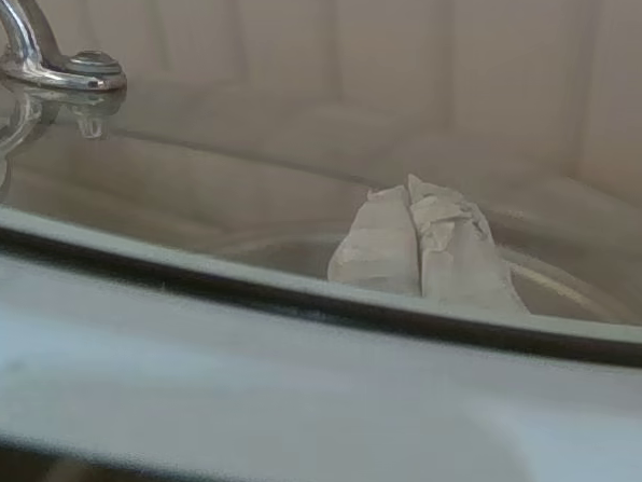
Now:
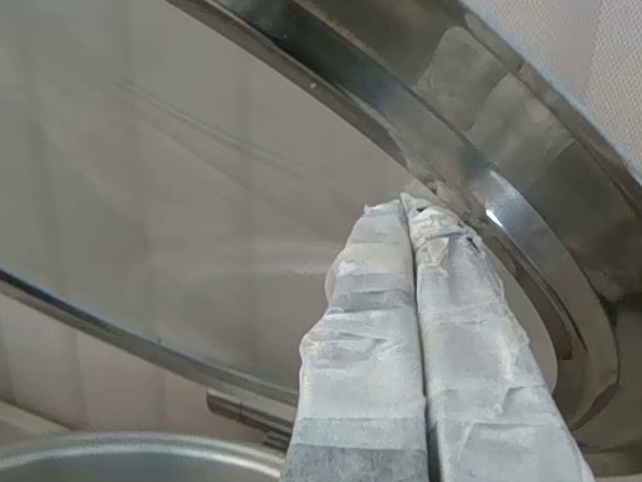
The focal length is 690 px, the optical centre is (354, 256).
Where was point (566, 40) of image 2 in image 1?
out of view
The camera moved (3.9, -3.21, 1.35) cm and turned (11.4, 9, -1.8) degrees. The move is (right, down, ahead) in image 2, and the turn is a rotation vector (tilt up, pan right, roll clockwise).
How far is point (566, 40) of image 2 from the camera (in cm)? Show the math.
Match in image 1: out of view, so can't triangulate
Depth ~ 26.7 cm
